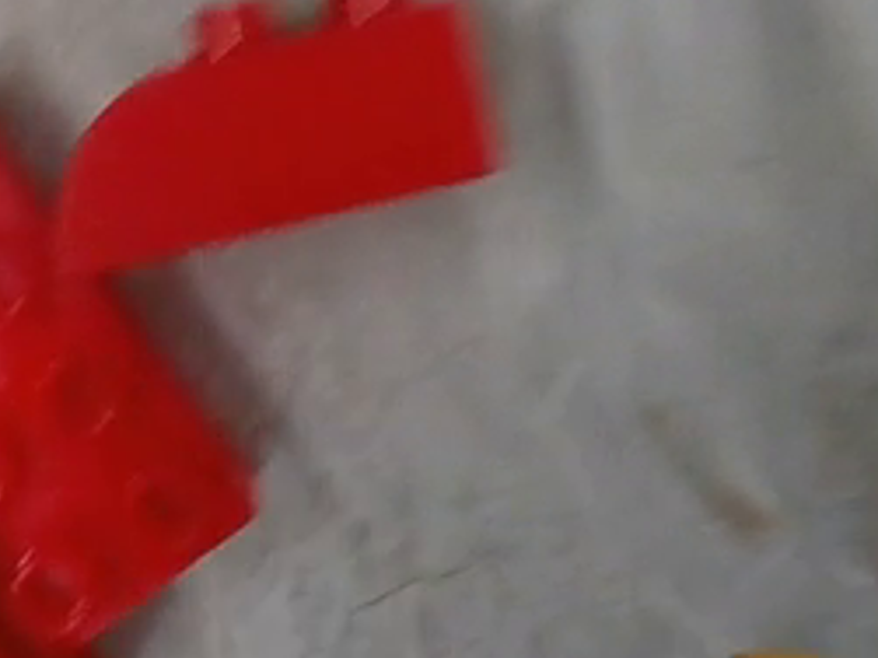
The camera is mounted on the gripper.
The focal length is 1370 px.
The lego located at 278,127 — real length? Approx. 4.4 centimeters
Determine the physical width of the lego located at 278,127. Approx. 2.3 centimeters
